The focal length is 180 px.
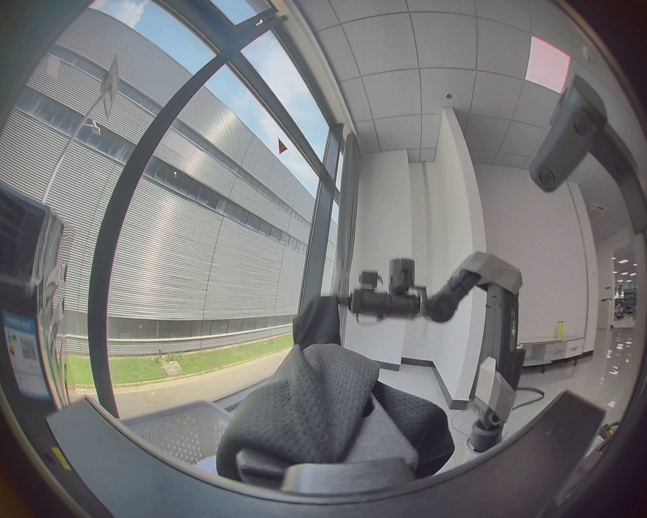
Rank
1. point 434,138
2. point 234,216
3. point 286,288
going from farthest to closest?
point 434,138 > point 286,288 > point 234,216

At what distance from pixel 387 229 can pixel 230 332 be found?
182.0cm

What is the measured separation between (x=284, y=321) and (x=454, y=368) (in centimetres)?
141.1

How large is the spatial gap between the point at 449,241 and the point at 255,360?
2070 mm

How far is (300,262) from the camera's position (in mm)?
1419

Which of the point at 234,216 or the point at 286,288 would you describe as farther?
the point at 286,288

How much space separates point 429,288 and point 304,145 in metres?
1.91

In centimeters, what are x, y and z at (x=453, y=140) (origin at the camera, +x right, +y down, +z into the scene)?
(137.7, -124.2, 135.1)

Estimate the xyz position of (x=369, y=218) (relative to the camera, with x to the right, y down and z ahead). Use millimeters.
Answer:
(578, -493, 2055)

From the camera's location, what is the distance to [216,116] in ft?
2.12

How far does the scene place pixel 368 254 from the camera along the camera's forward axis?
1.95 m

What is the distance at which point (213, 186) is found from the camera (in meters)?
0.72

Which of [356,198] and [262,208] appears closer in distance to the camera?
[262,208]

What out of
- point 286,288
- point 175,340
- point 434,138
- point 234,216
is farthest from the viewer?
point 434,138

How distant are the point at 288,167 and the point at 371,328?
1651 mm

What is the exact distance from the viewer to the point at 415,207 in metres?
2.08

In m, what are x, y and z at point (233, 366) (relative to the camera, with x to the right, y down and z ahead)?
(-0.498, 0.605, 0.832)

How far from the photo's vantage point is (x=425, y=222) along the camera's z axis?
1988 mm

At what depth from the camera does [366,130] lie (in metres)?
1.95

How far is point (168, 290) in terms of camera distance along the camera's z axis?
566mm

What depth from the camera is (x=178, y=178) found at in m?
0.56

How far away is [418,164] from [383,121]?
834 millimetres
